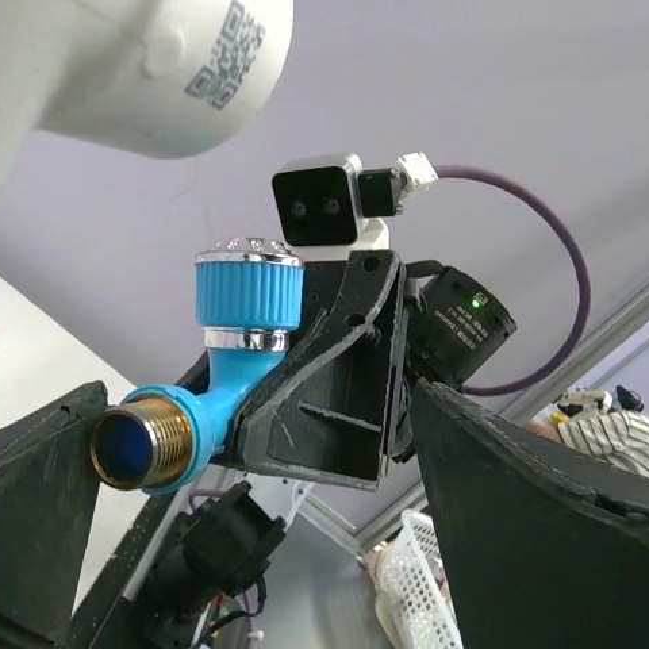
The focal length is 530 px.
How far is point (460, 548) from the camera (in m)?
0.11
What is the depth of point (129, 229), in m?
0.73
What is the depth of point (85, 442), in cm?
12.7
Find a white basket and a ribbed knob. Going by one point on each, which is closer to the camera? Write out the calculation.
White basket: pixel (411, 578), depth ≈ 72.2 cm
Ribbed knob: pixel (249, 277), depth ≈ 17.5 cm
Comparison: 17.5 < 72.2
Closer: ribbed knob
